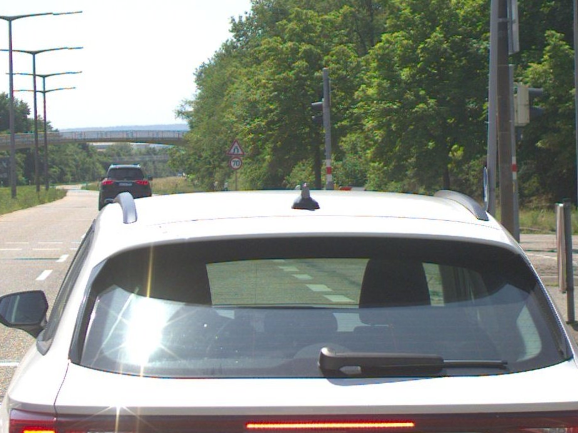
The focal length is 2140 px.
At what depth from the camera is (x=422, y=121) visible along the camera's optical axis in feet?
215

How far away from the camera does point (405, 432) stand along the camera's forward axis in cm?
482

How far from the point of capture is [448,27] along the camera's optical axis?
2575 inches

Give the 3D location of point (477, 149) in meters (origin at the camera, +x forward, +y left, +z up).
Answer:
(67.81, -5.93, 2.11)

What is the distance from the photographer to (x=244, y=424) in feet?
15.7

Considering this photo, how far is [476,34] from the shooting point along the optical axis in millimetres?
64314

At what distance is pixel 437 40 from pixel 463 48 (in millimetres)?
1944

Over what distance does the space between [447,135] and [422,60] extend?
2.51 metres

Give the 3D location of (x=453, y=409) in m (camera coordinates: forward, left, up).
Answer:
(4.86, -0.37, -0.43)

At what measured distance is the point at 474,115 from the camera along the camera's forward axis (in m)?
64.1

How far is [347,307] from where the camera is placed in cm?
521

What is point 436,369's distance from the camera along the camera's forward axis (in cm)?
487

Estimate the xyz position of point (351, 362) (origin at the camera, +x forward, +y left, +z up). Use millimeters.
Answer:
(5031, -146, -340)

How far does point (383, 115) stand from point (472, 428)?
6831cm

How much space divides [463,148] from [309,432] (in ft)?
197

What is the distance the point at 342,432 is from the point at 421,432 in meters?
0.18

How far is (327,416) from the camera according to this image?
15.7ft

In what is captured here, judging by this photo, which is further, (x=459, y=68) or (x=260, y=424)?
(x=459, y=68)

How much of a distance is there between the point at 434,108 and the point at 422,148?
136 centimetres
